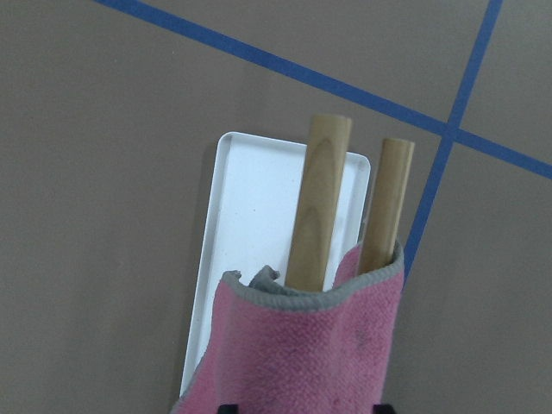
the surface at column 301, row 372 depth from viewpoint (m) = 0.129
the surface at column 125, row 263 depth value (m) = 0.261
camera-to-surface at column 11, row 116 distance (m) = 0.240
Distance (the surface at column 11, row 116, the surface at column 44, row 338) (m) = 0.141
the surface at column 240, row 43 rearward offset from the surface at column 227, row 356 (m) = 0.117
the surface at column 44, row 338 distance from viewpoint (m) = 0.258
